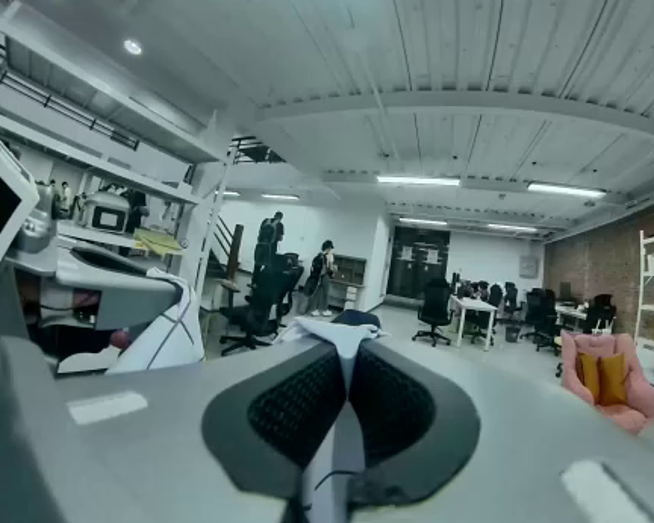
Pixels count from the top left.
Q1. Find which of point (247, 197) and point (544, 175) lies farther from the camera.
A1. Point (247, 197)

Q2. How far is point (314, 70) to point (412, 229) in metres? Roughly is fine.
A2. 4.4m

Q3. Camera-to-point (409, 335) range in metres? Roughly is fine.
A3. 3.9m

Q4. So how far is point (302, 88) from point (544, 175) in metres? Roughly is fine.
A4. 3.5m

